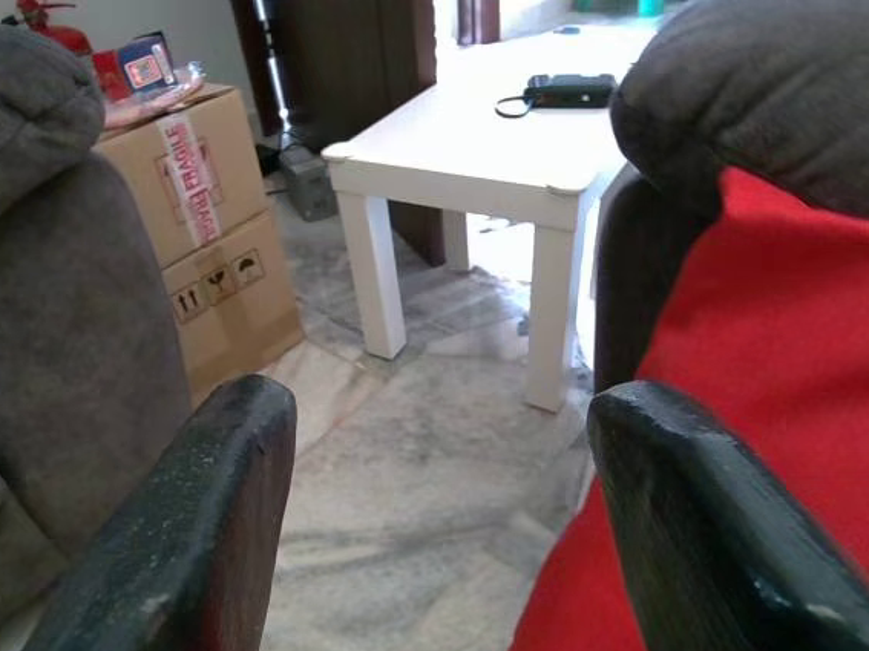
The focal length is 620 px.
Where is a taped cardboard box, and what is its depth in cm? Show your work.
Location: (187, 164)
Endpoints: (164, 115), (227, 231)
Span in the image = sqrt((227 - 164)^2 + (231 - 115)^2) = 132 px
Physical span: about 17.1 cm
Depth = focal length * physical span / span in the image = 620 * 17.1 / 132 = 80.3 cm
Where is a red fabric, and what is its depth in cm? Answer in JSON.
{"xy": [770, 325], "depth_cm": 27.8}
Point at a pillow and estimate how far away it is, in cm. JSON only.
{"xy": [3, 111], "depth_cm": 43.7}
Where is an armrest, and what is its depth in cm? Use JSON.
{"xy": [212, 513], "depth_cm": 6.3}
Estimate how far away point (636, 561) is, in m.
0.09
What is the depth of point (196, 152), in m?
0.82
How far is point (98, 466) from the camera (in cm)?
63.7
